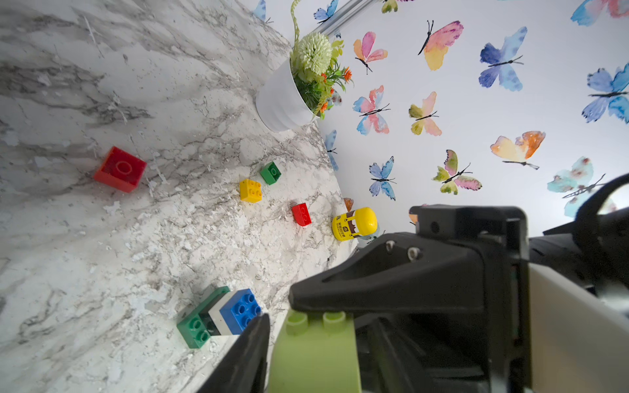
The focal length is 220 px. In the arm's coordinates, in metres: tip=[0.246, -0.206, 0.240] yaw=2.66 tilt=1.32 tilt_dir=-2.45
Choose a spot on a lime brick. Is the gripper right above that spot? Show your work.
Lime brick: pixel (316, 354)
Going straight down, the gripper lands at: (317, 325)
Error right in the picture ≈ -0.017 m
Error up in the picture ≈ -0.011 m
Picture right, in the arm's axes = (cos(yaw), sin(yaw)) = (cos(2.66), sin(2.66)) = (-0.886, 0.463)
Picture up, in the arm's axes = (-sin(yaw), cos(yaw)) = (-0.463, -0.886)
Move = error right * picture right + error up * picture up = -0.017 * (-0.886, 0.463) + (-0.011) * (-0.463, -0.886) = (0.020, 0.002) m
New position = tip + move = (0.246, -0.206) + (0.020, 0.002) = (0.266, -0.204) m
Length of the move = sqrt(0.020^2 + 0.002^2) = 0.02010 m
Lined up (within 0.02 m)? 0.02010 >= 0.02, so no
